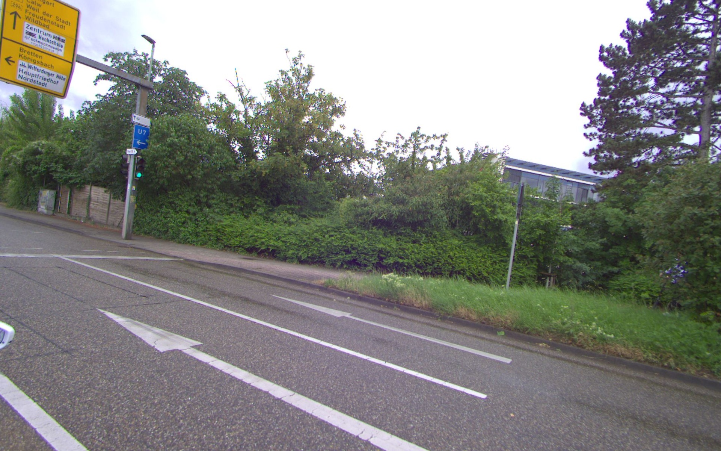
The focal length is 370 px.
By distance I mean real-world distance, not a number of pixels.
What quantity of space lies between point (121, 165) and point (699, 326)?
63.5ft

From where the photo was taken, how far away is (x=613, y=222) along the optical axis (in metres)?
13.8

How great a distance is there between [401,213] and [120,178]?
506 inches

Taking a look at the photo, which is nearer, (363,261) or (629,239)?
(363,261)

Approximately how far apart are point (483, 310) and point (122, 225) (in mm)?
18128

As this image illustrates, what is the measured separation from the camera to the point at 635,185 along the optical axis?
48.8ft

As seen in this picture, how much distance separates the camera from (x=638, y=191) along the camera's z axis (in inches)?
569

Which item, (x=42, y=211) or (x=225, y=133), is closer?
(x=225, y=133)

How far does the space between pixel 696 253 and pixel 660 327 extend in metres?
1.65

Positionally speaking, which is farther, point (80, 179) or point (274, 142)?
point (80, 179)

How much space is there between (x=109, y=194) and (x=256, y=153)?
842cm

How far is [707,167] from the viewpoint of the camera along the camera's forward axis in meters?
7.02

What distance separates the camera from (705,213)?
644cm

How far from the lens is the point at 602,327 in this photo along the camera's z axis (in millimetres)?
6871

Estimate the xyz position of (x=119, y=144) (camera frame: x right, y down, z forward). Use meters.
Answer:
(-12.60, -4.53, 19.22)

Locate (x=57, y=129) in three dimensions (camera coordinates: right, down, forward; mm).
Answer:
(-19894, -6642, 24182)

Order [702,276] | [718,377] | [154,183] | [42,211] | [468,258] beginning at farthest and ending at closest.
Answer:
1. [42,211]
2. [154,183]
3. [468,258]
4. [702,276]
5. [718,377]

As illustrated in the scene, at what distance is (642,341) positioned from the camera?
629 cm

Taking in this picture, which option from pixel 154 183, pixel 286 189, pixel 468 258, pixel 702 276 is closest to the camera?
pixel 702 276

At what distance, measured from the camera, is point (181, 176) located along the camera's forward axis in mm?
15592

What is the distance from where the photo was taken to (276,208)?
18.4m

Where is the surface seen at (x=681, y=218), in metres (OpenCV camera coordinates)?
(6.54, -0.33, 7.59)

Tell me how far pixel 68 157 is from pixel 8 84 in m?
11.6
